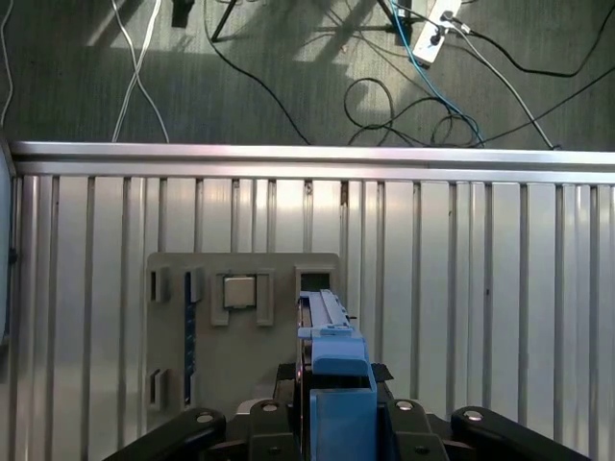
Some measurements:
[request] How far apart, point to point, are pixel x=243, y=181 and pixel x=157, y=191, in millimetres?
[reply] 96
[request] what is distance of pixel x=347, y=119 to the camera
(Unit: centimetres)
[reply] 127.0
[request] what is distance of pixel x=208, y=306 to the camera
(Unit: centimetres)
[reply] 40.7
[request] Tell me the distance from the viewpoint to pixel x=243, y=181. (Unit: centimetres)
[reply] 42.1
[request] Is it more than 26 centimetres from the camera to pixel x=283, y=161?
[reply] Yep.
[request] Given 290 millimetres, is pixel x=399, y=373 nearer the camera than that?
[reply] Nope.
